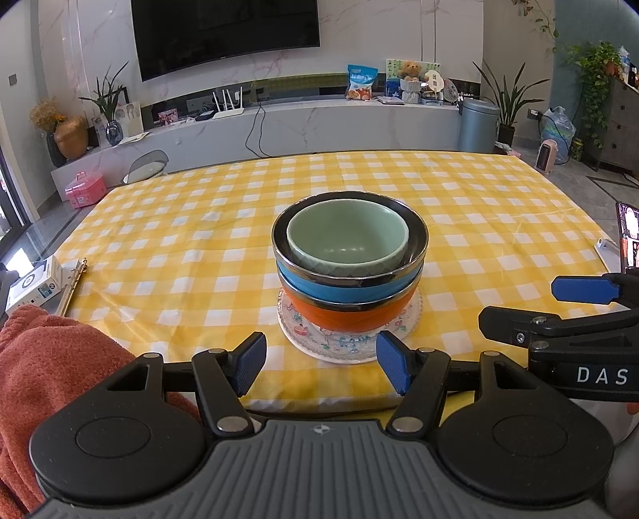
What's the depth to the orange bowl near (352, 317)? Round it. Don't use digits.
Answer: nine inches
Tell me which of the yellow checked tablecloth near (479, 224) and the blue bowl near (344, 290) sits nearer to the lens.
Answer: the blue bowl
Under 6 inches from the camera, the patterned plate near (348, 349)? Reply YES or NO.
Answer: NO
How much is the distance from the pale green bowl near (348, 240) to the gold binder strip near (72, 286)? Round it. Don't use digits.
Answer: eighteen inches
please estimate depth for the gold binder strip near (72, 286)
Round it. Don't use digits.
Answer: fourteen inches
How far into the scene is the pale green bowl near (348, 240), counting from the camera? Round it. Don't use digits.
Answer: ten inches
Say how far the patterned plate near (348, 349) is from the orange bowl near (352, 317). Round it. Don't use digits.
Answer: two inches
